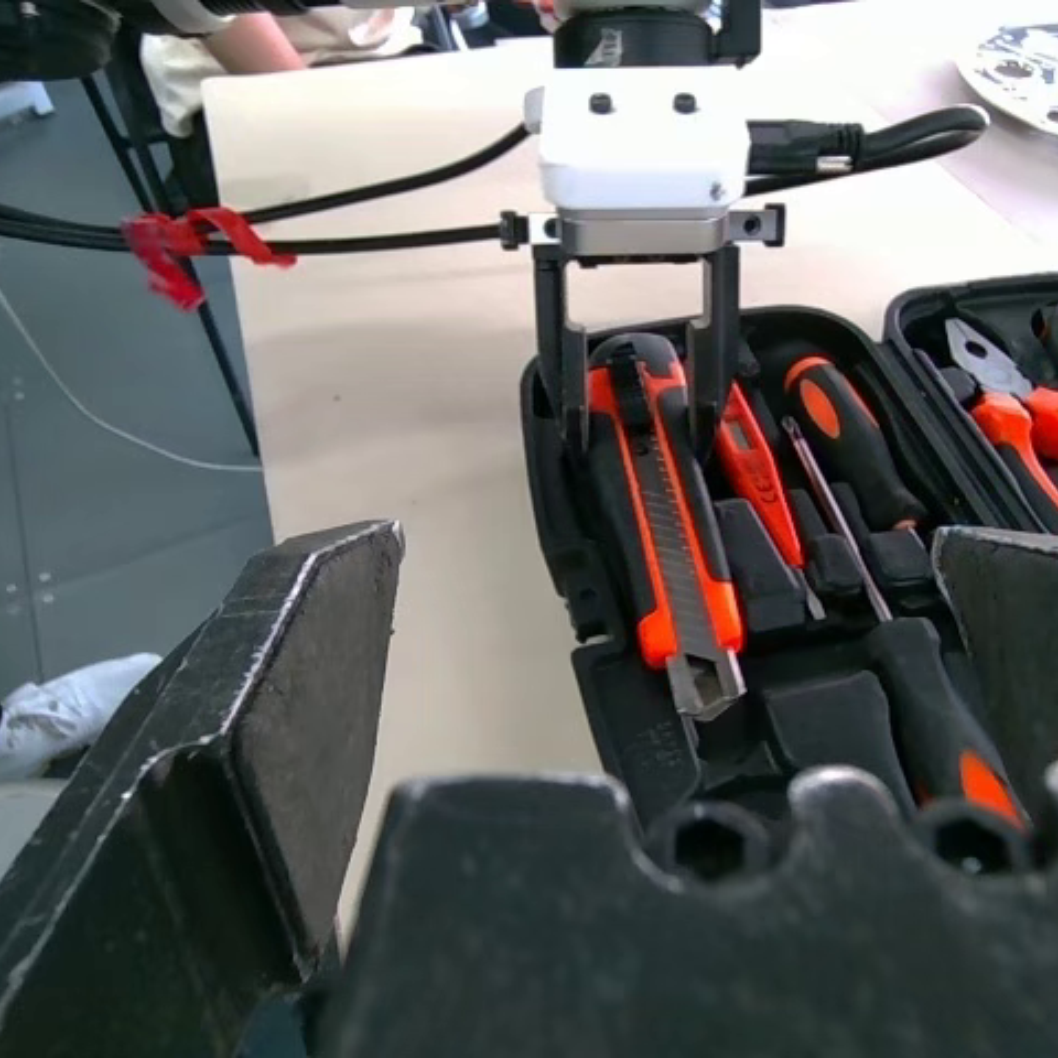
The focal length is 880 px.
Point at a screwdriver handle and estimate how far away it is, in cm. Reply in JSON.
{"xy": [827, 406], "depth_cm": 31.2}
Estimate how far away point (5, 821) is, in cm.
34.2
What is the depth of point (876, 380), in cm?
32.3
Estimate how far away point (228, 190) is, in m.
0.443
